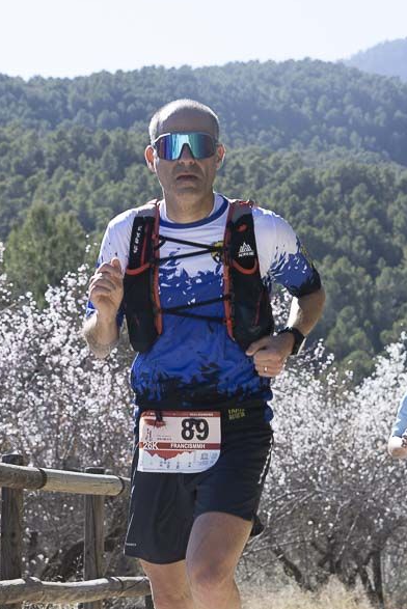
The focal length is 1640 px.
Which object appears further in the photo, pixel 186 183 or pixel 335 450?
pixel 335 450

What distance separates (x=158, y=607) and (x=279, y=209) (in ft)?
240

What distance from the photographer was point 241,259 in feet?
17.1

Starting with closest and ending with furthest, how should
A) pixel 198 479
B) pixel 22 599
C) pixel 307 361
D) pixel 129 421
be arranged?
pixel 198 479
pixel 22 599
pixel 129 421
pixel 307 361

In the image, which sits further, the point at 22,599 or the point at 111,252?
the point at 22,599

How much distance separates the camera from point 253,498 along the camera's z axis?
518 cm

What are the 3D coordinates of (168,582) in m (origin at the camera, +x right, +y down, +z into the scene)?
(-0.11, 0.91, 5.31)

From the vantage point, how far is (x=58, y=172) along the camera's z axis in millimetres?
78373

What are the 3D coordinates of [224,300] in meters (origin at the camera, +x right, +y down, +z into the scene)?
(0.07, -0.01, 5.19)

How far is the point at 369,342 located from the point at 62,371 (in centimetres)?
5194

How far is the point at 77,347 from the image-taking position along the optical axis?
25.8 metres

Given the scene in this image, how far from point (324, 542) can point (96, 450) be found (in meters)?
7.20

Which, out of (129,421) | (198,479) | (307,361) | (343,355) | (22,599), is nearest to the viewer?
(198,479)

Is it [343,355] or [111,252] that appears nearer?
[111,252]

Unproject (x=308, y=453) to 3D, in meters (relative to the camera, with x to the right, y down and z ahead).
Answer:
(1.90, 2.70, 29.47)

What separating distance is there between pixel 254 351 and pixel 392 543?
2856cm

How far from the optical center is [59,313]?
2748 cm

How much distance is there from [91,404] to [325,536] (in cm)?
728

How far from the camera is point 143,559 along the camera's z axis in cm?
527

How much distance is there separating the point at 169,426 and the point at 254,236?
67cm

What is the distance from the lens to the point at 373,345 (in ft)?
252

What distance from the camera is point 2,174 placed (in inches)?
3076

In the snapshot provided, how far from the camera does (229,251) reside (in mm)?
5219
